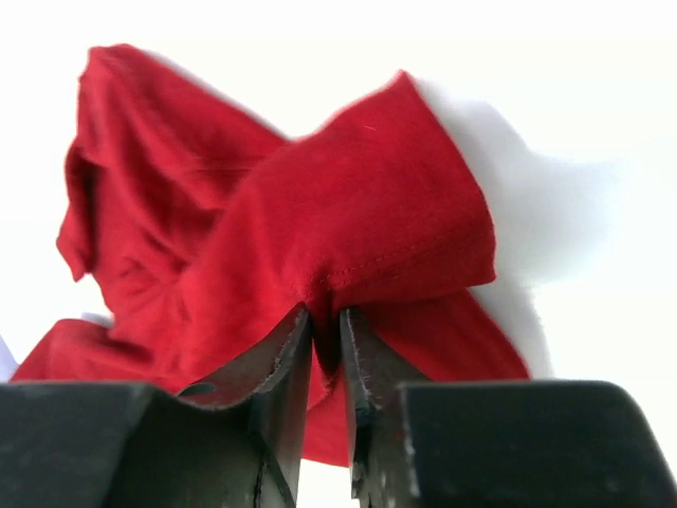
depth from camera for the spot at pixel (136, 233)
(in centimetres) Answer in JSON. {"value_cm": 27.0}
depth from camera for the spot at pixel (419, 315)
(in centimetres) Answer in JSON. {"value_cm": 15.3}
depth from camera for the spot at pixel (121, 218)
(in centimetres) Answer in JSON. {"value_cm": 28.6}
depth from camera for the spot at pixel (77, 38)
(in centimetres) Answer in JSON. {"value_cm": 26.8}
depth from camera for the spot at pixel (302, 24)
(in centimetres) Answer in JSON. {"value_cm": 17.5}
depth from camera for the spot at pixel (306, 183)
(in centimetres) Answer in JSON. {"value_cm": 15.4}
